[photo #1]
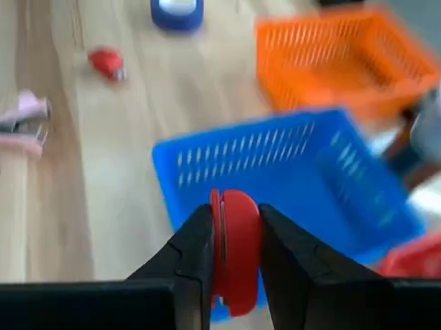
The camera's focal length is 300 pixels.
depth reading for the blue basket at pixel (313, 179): 0.26 m
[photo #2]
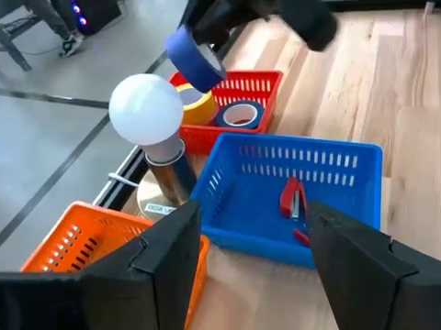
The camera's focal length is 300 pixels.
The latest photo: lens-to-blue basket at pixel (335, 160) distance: 0.28 m
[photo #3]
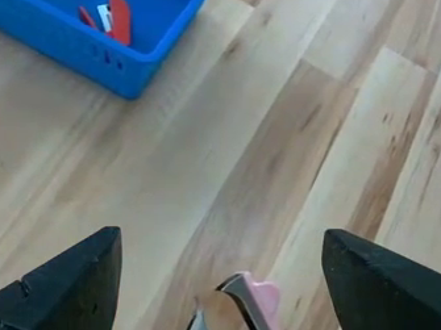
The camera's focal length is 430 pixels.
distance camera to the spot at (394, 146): 0.28 m
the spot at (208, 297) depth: 0.21 m
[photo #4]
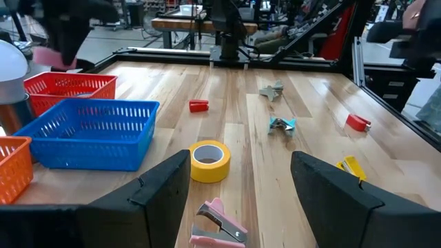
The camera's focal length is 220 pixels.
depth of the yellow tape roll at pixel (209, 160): 0.32 m
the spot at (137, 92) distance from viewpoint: 0.53 m
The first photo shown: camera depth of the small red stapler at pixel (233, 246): 0.09 m
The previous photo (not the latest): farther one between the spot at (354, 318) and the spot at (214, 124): the spot at (214, 124)
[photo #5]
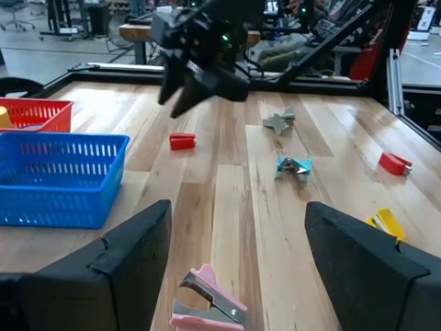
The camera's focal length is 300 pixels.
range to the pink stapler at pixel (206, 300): 0.24 m
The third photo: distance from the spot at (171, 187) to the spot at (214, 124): 0.05 m
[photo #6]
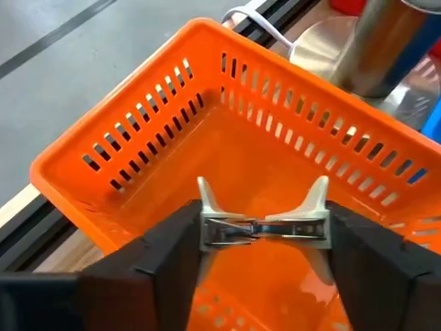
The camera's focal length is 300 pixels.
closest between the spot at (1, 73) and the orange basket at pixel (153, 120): the orange basket at pixel (153, 120)
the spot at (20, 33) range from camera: 1.55 m
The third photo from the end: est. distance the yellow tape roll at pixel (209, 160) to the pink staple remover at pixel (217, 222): 0.10 m
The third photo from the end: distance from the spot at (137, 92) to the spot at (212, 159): 0.31 m
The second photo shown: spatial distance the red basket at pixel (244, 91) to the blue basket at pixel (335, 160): 0.17 m
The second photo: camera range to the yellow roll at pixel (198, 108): 0.36 m
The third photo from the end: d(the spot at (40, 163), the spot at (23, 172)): 0.06 m
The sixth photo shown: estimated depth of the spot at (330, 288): 0.15 m
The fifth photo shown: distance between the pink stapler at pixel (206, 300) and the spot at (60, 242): 0.16 m
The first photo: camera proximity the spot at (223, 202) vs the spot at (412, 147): the spot at (223, 202)
